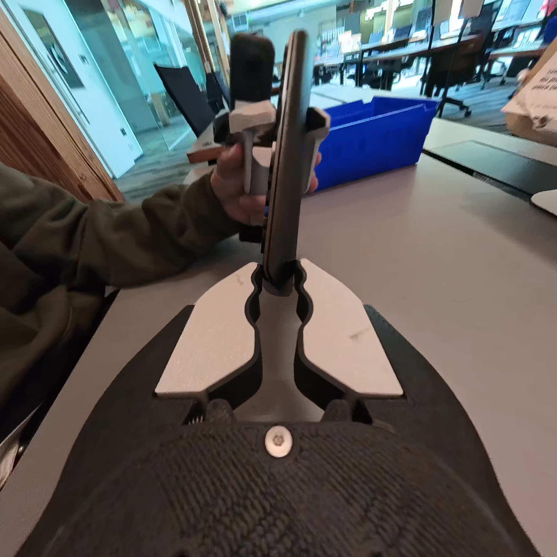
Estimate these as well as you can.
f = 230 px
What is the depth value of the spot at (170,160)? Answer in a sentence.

The distance between the lens and the spot at (170,160) is 4.10 m.

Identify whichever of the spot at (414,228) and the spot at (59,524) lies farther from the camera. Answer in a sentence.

Between the spot at (59,524) and the spot at (414,228), the one that lies farther from the camera is the spot at (414,228).

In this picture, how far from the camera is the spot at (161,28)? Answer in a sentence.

The depth of the spot at (161,28) is 4.55 m.

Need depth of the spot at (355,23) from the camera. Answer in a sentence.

The estimated depth of the spot at (355,23) from the camera is 4.63 m.

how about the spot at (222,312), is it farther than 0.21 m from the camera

No

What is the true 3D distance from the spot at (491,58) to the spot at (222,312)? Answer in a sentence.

Going straight from the spot at (491,58) to the spot at (222,312) covers 2.46 m.

